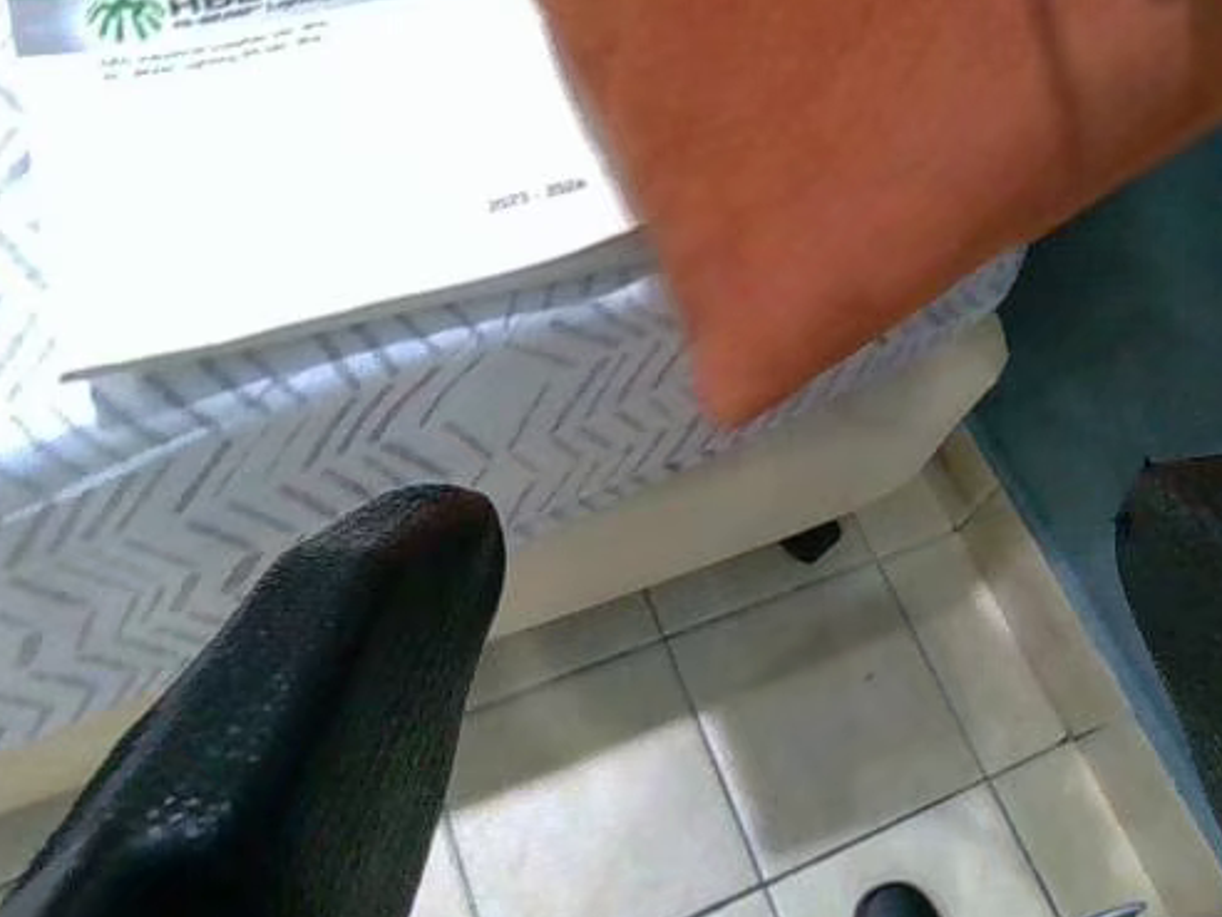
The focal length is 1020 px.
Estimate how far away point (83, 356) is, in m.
0.32
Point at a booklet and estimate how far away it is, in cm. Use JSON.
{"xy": [304, 115], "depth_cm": 36.7}
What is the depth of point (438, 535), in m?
0.09
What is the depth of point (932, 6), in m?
0.28
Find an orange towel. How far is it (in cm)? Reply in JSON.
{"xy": [863, 58], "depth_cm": 29.0}
